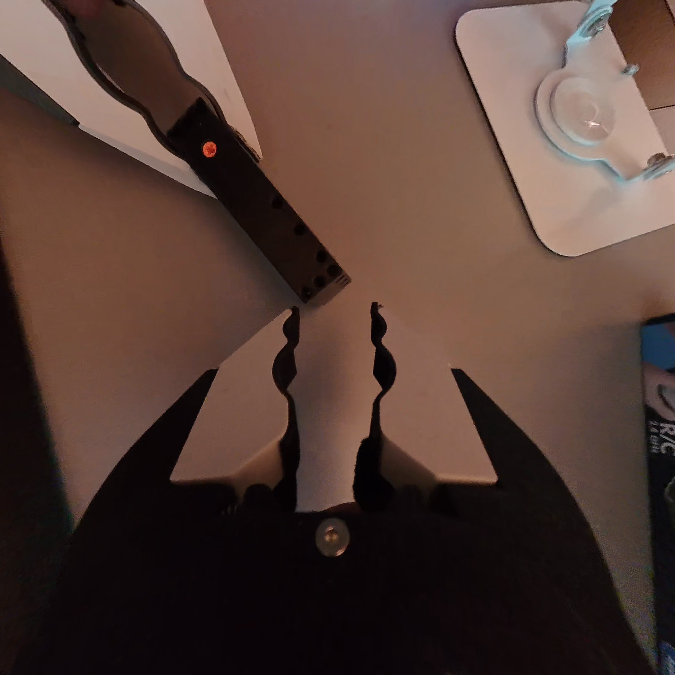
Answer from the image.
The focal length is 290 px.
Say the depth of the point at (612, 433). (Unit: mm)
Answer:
Around 218 mm
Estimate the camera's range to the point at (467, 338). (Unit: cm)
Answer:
Around 20.8 cm
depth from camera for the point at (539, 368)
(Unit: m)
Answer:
Around 0.215 m
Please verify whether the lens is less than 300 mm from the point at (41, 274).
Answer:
Yes
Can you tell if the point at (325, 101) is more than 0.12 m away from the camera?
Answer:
Yes
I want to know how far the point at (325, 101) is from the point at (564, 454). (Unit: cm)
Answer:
Around 31.1 cm
